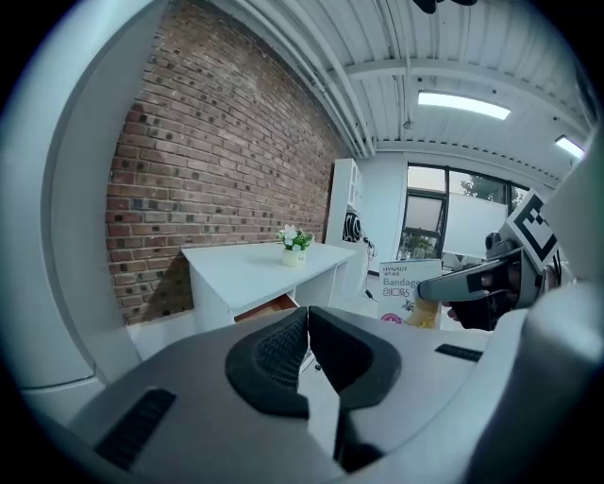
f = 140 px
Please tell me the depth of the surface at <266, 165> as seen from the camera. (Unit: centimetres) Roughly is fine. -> About 100 centimetres.
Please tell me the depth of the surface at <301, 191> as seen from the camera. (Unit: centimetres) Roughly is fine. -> About 143 centimetres.
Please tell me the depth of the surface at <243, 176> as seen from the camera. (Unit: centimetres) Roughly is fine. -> About 86 centimetres.
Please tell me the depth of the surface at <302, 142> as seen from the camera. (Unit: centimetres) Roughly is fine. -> About 127 centimetres.
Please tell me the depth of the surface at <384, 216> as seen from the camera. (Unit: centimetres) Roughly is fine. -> About 269 centimetres.
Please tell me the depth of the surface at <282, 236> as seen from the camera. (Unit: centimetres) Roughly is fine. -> About 62 centimetres.
